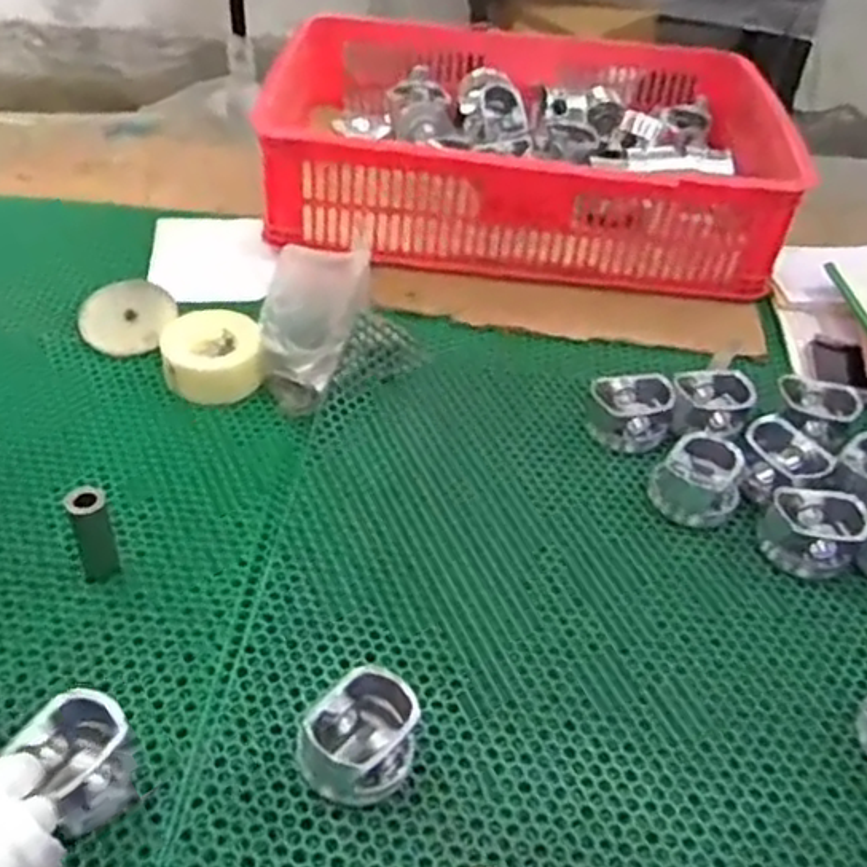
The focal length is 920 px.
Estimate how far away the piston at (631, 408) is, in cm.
86.6
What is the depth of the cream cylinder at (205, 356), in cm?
89.8
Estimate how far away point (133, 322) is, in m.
0.944
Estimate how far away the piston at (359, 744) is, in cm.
59.8
